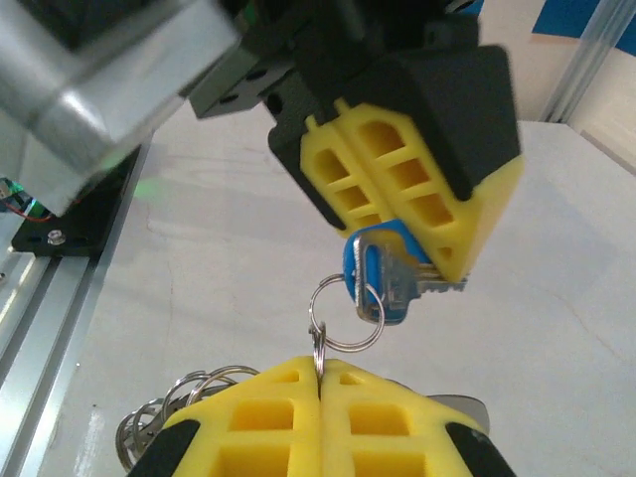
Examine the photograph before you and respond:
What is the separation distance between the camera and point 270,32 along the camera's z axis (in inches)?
3.75

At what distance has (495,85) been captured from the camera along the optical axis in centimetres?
10.3

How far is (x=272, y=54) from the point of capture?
0.327 feet

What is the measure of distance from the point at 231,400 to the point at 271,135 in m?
0.08

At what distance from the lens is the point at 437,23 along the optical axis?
3.97 inches

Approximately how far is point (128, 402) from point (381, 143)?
235 millimetres

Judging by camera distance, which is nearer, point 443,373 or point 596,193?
point 443,373

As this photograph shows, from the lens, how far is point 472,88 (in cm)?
9.5

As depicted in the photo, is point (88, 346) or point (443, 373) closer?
point (88, 346)

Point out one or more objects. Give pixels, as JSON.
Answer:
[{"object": "thin grey wire keyring", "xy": [318, 353]}]

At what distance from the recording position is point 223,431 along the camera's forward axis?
0.06m

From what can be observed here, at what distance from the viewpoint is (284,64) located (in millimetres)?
107

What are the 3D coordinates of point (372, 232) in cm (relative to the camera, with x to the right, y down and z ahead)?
(1.5, -0.2, 10.2)

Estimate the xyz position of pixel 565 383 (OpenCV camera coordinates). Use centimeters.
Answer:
(19.3, 11.2, 29.9)

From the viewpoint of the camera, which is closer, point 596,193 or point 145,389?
point 145,389

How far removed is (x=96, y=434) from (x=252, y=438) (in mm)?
222

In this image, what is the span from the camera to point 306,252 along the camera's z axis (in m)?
0.37

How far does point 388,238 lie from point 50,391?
252 mm
